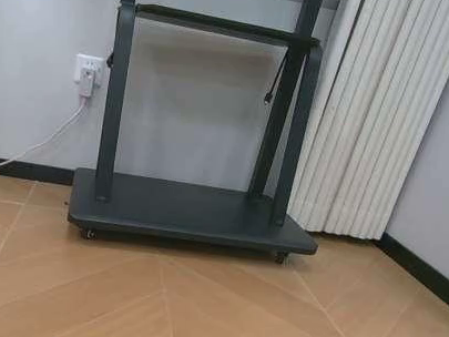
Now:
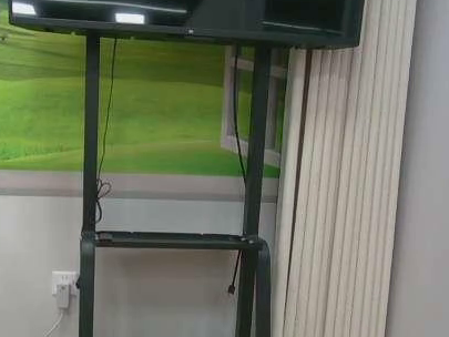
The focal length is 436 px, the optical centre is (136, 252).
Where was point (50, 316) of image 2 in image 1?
[70, 103]
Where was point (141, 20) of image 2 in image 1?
out of view
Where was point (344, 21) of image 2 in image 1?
out of view
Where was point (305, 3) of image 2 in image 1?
out of view
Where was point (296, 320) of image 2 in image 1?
[327, 142]
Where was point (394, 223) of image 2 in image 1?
out of view
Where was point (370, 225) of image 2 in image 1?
[435, 45]
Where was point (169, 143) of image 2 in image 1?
out of view
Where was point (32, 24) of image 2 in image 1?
out of view
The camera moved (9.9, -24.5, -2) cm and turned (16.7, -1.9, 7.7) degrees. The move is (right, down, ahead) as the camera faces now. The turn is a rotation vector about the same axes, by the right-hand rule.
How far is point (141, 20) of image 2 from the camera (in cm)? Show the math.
In image 1: out of view, so can't triangulate
Estimated depth ≈ 115.0 cm
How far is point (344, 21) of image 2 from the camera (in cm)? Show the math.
In image 1: out of view, so can't triangulate
Estimated depth ≈ 120.0 cm
